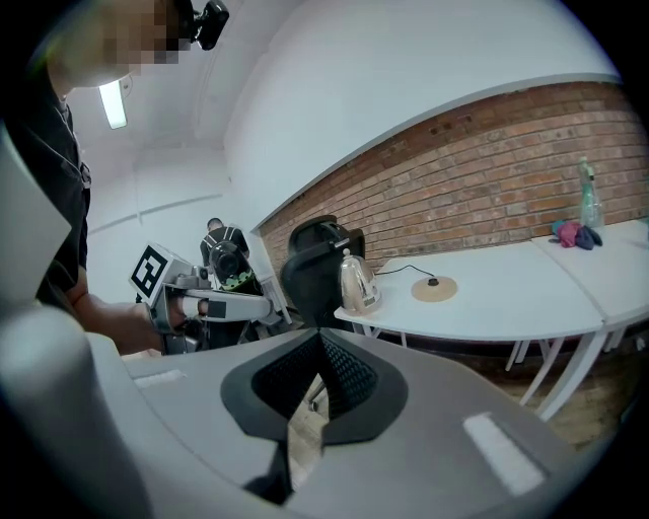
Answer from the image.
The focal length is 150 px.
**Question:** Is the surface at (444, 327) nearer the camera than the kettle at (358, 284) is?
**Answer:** yes

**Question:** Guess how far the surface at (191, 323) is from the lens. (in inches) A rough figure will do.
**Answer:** around 7 in

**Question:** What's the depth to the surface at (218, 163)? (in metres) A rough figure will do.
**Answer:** around 2.11 m

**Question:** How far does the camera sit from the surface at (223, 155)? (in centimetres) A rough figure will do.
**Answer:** around 217 cm

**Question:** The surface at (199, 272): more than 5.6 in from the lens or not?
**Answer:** yes

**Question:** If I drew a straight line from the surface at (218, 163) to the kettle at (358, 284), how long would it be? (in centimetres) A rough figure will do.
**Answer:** around 299 cm

